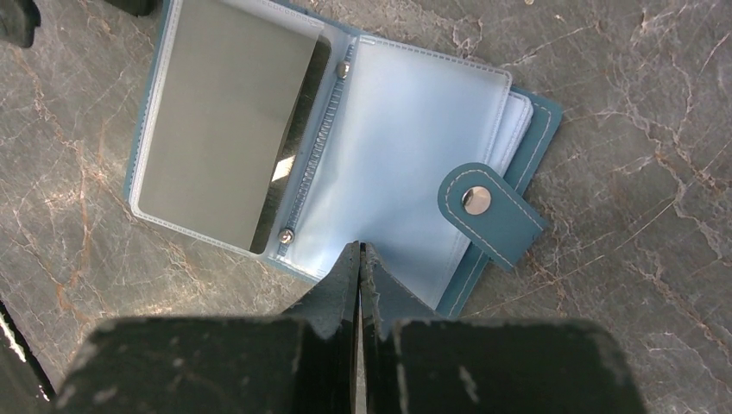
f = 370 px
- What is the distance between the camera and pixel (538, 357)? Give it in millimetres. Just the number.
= 31
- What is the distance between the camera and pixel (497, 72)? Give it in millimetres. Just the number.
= 129
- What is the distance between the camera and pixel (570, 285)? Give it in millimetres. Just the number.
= 144
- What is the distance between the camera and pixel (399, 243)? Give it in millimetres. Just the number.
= 146
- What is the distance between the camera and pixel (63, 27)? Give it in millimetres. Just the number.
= 165
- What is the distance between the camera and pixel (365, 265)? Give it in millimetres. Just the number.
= 115
